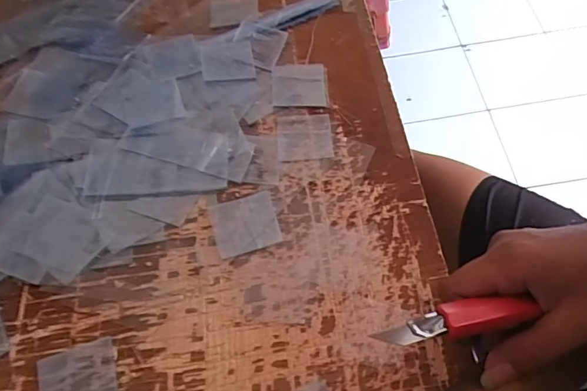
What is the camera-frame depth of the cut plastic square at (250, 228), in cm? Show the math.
Opposite edges: (213, 233), (276, 215)
Real size across the line of sight: about 4.9 cm
Apparent size = sqrt((276 - 213)^2 + (233 - 215)^2) = 66 px
Focal length: about 470 px
Distance = focal length * real size / apparent size = 470 * 4.9 / 66 = 34.9 cm
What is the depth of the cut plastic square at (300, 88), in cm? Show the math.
Opposite edges: (271, 86), (327, 87)
Real size across the line of sight: about 5.0 cm
Apparent size = sqrt((327 - 271)^2 + (87 - 86)^2) = 56 px
Distance = focal length * real size / apparent size = 470 * 5.0 / 56 = 42.0 cm
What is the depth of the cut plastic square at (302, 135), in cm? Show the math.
Opposite edges: (277, 137), (332, 137)
Real size across the line of sight: about 4.6 cm
Apparent size = 332 - 277 = 55 px
Distance = focal length * real size / apparent size = 470 * 4.6 / 55 = 39.3 cm
